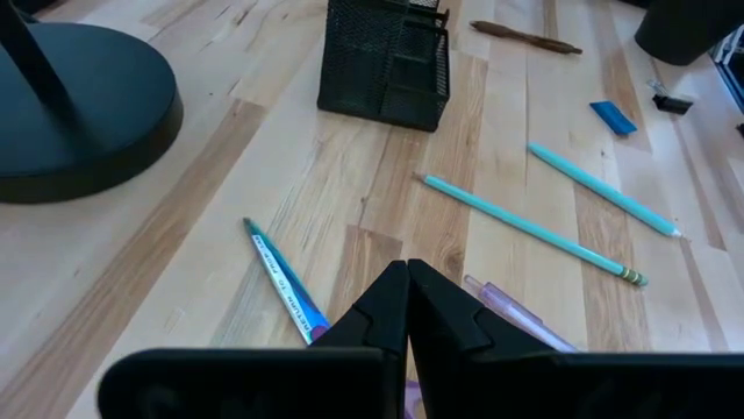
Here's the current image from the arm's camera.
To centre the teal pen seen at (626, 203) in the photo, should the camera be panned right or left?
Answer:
right
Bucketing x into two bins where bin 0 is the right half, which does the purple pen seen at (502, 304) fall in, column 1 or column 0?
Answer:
column 0
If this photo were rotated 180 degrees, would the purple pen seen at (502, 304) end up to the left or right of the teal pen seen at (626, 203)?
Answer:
right
